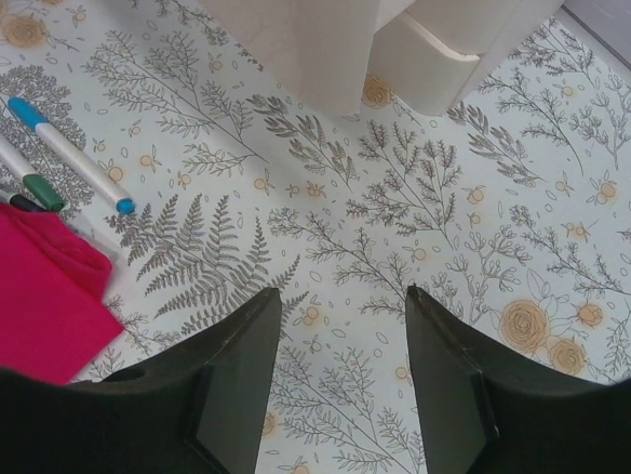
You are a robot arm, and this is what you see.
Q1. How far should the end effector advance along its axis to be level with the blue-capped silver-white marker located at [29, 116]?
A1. 19.3 centimeters

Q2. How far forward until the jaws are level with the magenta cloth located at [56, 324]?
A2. 5.7 centimeters

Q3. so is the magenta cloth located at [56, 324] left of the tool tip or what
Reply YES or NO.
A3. YES

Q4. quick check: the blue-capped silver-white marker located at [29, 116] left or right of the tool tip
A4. left

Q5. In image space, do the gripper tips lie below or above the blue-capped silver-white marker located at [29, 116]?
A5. below

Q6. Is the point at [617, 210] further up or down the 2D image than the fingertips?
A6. up

